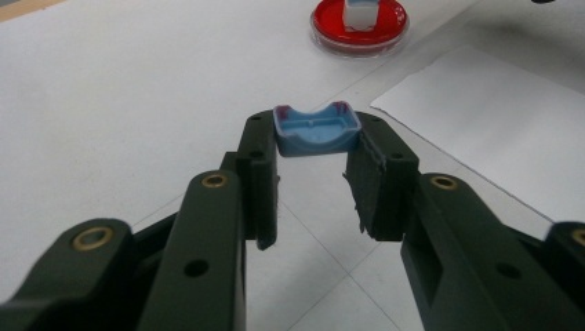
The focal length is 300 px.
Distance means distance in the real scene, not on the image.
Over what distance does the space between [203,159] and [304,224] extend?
7.6 cm

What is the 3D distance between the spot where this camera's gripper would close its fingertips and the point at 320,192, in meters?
0.07

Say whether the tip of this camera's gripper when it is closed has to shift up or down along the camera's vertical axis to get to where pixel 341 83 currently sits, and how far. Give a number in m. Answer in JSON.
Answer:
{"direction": "up", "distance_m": 0.056}

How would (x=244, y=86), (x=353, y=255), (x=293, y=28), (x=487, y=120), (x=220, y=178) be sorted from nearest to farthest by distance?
1. (x=220, y=178)
2. (x=353, y=255)
3. (x=487, y=120)
4. (x=244, y=86)
5. (x=293, y=28)

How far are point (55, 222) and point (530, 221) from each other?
0.26 m

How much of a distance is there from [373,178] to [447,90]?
0.16 meters

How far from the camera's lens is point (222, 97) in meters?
0.22

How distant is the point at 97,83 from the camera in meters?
0.23

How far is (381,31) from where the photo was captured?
0.23 meters

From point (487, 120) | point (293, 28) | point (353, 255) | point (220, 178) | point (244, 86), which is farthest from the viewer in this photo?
point (293, 28)

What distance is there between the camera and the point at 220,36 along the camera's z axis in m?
0.26

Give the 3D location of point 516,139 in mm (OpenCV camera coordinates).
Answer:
(138, -16, 184)

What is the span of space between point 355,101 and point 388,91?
2.6 cm

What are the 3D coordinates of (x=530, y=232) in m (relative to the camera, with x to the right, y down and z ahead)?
(0.120, 0.034, 0.150)

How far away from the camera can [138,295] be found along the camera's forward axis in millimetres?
63

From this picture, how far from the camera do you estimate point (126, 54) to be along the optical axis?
0.25 meters

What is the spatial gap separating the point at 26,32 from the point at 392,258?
0.37 metres

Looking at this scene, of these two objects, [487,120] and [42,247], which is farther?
[487,120]

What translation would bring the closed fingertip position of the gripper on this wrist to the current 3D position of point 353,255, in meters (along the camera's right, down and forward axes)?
(0.026, 0.049, 0.041)

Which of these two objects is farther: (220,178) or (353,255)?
(353,255)

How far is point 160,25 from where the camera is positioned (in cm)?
27.7

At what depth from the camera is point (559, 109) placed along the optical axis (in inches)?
7.73

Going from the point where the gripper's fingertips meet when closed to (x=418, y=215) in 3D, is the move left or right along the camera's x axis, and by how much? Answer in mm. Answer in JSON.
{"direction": "right", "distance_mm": 28}

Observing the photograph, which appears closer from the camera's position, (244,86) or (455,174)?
(455,174)

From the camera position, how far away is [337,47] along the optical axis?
23.3 centimetres

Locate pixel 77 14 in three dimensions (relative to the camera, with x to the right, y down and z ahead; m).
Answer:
(-0.214, -0.151, 0.296)

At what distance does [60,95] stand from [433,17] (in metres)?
0.32
